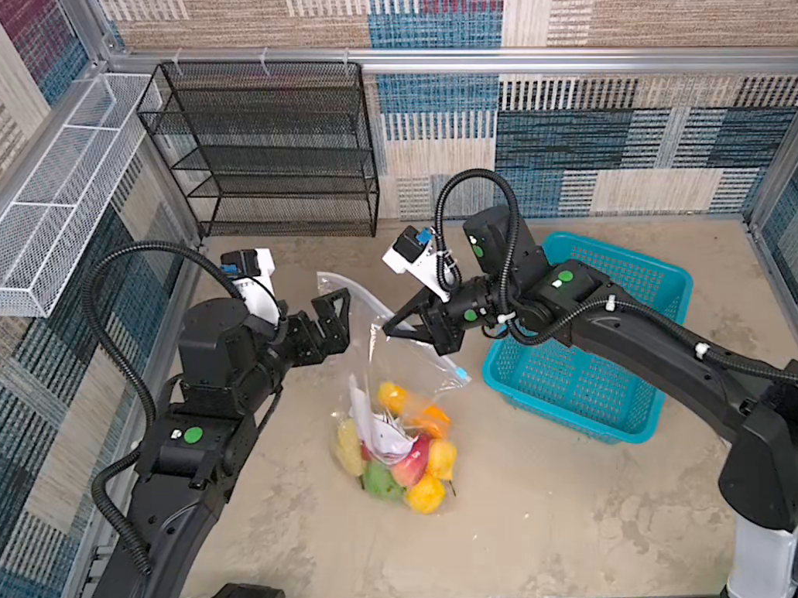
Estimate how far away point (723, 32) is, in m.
0.954
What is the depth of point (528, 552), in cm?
83.0
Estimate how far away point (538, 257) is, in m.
0.648
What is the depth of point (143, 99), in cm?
88.0
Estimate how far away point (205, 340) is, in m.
0.511
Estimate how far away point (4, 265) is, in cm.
70.2
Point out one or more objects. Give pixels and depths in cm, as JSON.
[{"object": "black wire mesh shelf", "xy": [241, 140], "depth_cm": 110.3}, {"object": "white wire mesh tray", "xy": [27, 256], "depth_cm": 72.4}]
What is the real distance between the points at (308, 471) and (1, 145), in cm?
60.3
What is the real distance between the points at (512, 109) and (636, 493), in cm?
67.9
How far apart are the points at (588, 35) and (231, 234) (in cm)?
78.2
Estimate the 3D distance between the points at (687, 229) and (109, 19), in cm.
111.5
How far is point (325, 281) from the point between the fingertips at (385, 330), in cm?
11.9
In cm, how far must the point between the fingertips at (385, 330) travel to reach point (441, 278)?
12.2
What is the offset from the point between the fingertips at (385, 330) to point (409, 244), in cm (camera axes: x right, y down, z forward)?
3.7, -10.5, -8.0
